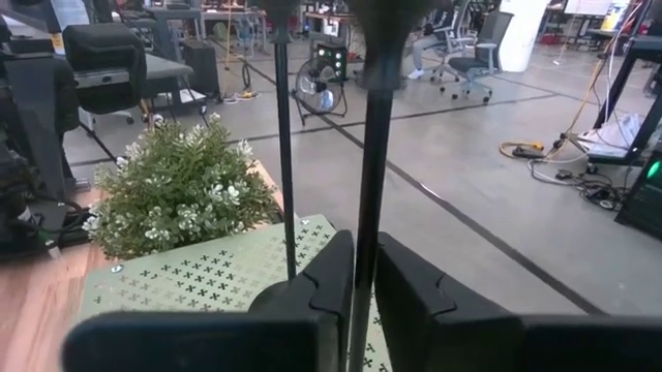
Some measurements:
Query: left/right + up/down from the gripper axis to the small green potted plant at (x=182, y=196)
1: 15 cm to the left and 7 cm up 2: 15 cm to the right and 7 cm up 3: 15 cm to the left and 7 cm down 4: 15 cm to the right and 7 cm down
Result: 3
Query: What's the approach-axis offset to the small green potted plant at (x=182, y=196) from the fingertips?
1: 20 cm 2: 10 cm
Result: 1
